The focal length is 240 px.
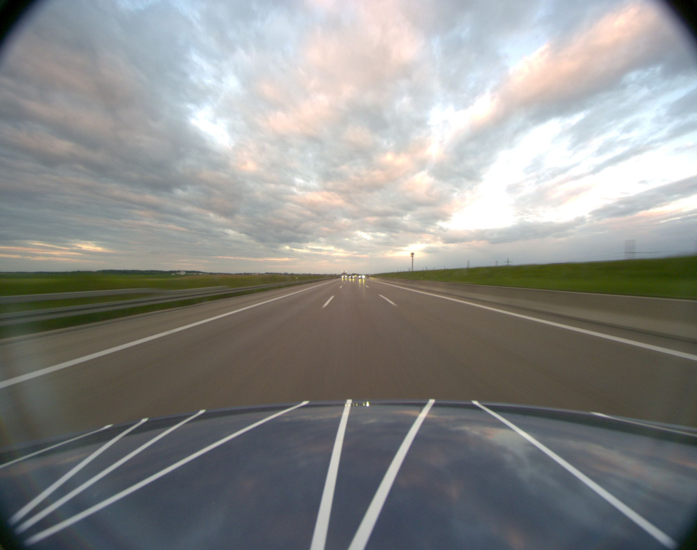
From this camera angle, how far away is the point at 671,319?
5.36m

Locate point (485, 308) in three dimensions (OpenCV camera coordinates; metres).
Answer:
(6.08, 1.38, 10.99)

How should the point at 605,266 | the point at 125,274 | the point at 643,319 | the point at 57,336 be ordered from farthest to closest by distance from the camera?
the point at 605,266 → the point at 125,274 → the point at 57,336 → the point at 643,319

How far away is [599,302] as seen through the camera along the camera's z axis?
692 cm

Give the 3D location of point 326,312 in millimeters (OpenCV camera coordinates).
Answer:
(-1058, 1573, 11132)

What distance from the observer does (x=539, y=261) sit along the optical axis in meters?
43.7

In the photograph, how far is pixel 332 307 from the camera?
12485 millimetres

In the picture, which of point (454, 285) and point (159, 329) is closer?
point (159, 329)

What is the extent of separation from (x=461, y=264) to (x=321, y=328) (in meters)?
77.2

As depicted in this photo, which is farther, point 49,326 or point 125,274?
point 125,274

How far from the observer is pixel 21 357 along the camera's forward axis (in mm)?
5459

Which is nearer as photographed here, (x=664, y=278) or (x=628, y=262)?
(x=664, y=278)

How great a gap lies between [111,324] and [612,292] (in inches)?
641

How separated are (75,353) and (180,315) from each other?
5562 millimetres

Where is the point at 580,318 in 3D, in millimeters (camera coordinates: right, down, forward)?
(6934, 1213, 7362)

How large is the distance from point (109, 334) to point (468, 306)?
45.1ft

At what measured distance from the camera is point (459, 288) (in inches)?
624

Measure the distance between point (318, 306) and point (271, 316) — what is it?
3256 mm

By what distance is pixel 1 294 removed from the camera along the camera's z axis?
27.6 ft

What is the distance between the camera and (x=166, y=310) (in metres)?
11.9

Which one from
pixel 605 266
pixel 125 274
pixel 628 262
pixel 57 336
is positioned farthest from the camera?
pixel 605 266

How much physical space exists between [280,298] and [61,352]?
12533 millimetres

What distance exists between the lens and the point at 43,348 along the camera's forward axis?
6.20 metres
